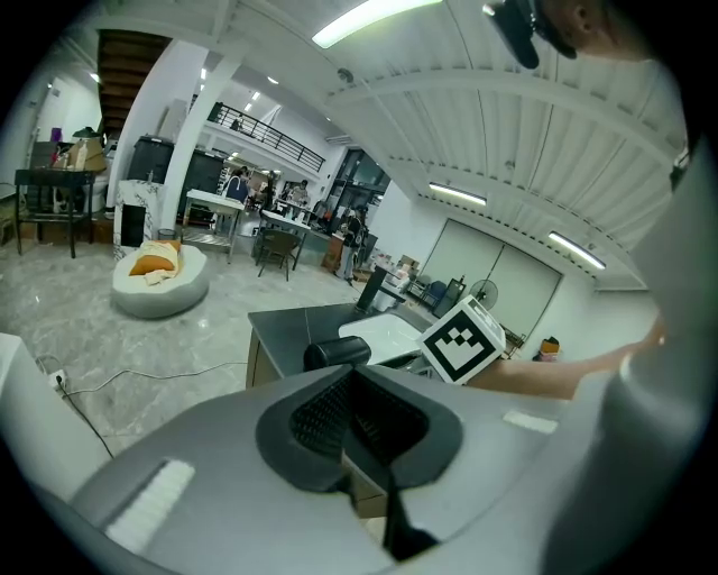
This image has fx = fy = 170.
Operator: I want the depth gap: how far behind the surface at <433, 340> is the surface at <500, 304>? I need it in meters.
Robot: 3.41 metres
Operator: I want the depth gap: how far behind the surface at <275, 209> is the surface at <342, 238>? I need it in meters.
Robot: 0.76 metres
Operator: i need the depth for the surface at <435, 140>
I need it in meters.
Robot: 2.04 metres
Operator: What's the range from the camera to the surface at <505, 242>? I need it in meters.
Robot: 3.53 metres
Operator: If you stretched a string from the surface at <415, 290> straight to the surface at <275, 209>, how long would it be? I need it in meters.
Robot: 4.13 metres
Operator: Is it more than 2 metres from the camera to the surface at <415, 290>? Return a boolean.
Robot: true
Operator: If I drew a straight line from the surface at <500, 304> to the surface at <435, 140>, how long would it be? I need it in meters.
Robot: 4.02 metres
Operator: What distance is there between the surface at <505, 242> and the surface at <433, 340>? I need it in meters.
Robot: 5.24 metres
